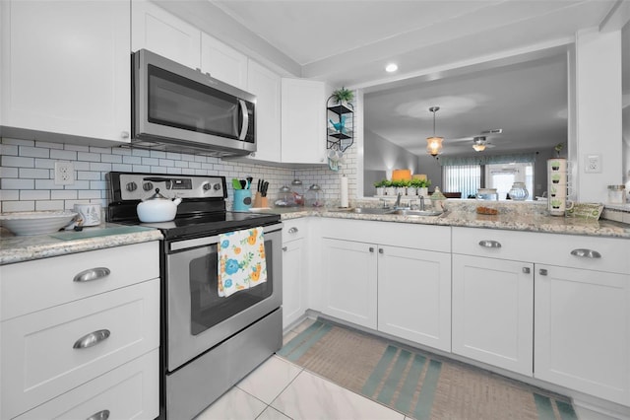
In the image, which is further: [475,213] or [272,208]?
[272,208]

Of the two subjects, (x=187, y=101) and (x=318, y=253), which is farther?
(x=318, y=253)

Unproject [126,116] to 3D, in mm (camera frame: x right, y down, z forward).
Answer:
(-980, -484, 1479)

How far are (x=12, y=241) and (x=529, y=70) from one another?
4.47 metres

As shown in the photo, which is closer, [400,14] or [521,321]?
[521,321]

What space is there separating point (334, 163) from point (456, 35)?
1.38m

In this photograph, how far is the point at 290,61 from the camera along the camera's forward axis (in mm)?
2656

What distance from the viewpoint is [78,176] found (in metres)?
1.55

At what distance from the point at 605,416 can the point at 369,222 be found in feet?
5.02

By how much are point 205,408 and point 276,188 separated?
1976mm

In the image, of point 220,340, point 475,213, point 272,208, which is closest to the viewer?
point 220,340

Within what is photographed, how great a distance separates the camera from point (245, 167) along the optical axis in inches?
102

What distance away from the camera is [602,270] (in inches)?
53.5

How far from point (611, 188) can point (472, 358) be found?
54.7 inches

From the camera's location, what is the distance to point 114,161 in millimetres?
1694

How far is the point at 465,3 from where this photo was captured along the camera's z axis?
1.90 m

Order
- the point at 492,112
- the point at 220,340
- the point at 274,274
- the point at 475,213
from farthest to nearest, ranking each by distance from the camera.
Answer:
the point at 492,112
the point at 475,213
the point at 274,274
the point at 220,340

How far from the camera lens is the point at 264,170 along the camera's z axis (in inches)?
111

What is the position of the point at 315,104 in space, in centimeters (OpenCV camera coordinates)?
(0, -99, 266)

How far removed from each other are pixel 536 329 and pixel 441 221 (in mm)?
734

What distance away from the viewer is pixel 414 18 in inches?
81.4

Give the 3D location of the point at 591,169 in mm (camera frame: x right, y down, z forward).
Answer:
(1838, -272, 1894)

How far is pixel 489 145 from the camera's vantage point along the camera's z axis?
809 cm
